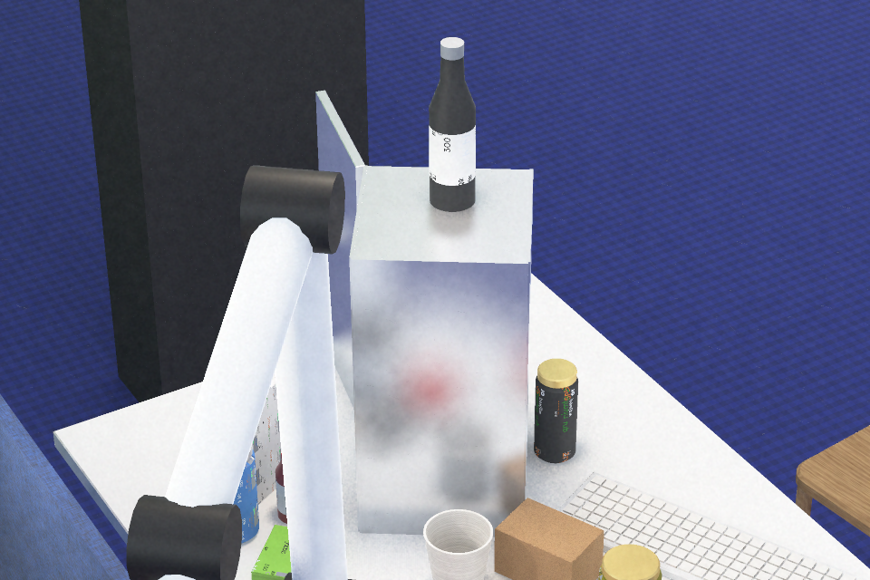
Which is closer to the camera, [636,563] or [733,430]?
[636,563]

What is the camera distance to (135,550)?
2.129 m

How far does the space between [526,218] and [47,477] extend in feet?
2.348

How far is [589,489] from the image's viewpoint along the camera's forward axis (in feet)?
10.075

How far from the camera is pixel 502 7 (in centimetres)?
632.0

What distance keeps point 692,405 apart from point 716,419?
6.7 centimetres

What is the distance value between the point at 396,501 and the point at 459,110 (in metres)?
0.558

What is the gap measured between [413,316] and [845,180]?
2907 mm

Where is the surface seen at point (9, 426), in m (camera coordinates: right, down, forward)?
(-0.505, 0.162, 2.616)

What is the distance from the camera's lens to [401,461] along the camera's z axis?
294.9 centimetres

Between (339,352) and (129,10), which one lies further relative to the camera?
(129,10)

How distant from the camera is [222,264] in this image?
4.501 m

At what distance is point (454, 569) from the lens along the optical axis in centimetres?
286.2

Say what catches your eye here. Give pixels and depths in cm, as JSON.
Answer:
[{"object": "box", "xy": [546, 546], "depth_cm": 288.2}, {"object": "cup", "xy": [458, 545], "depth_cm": 293.7}]

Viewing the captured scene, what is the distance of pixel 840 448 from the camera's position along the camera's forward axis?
3862 millimetres

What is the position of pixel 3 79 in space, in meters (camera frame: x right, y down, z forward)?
(-1.171, -0.571, 5.977)

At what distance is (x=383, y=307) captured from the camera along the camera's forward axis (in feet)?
9.227

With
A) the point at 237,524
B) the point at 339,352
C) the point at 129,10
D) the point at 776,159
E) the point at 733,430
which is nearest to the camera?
the point at 237,524
